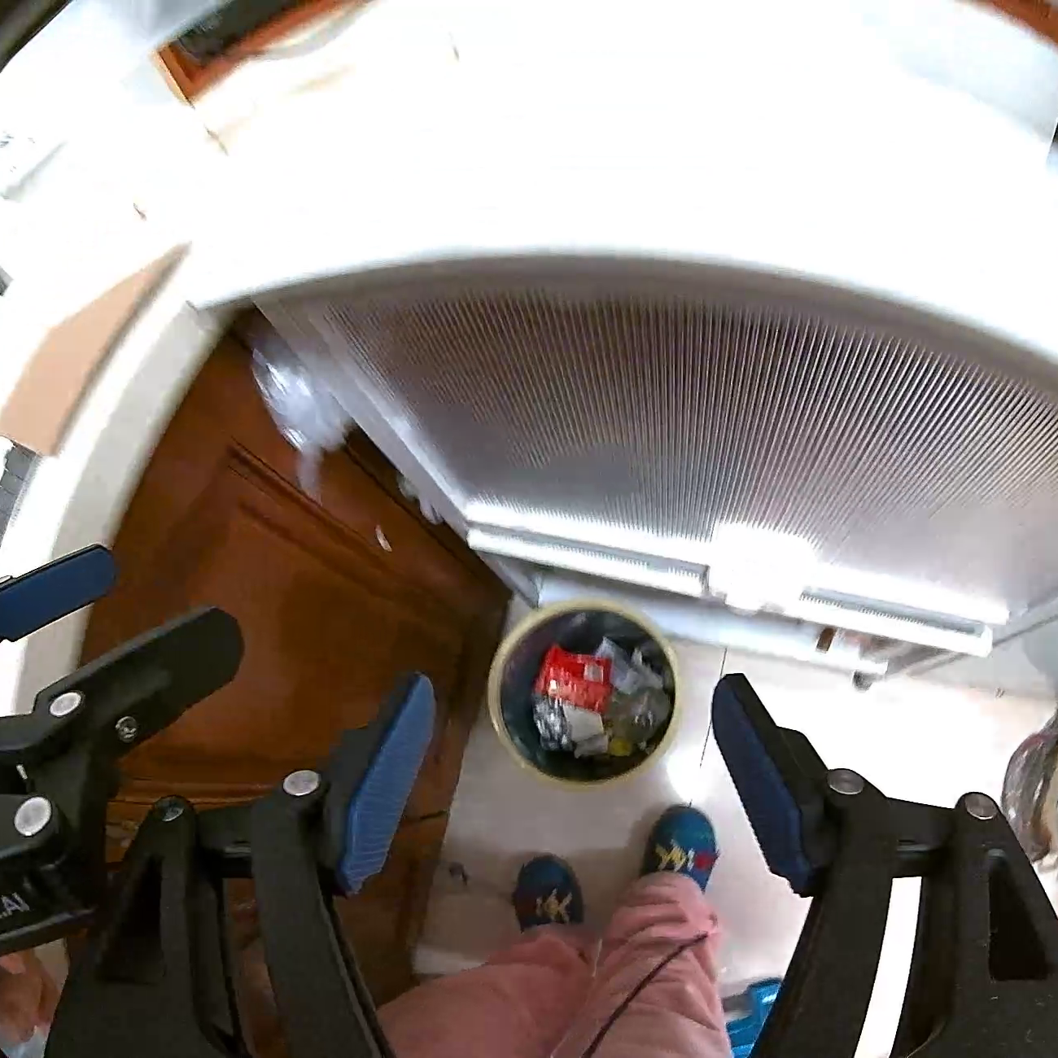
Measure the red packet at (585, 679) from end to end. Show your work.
True span ≈ 10.9 cm
Endpoints: (542, 665), (611, 688)
Span in the image = √((611 - 542)² + (688 - 665)²) = 73 px
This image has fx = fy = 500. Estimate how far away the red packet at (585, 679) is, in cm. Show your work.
Distance from the camera = focal length × true span / span in the image = 500 × 10.9 / 73 = 74.7 cm
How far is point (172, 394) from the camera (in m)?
0.216
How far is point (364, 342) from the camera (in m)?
0.277
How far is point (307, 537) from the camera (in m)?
0.387
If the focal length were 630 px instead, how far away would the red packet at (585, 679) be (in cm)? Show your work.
Distance from the camera = focal length × true span / span in the image = 630 × 10.9 / 73 = 94.1 cm
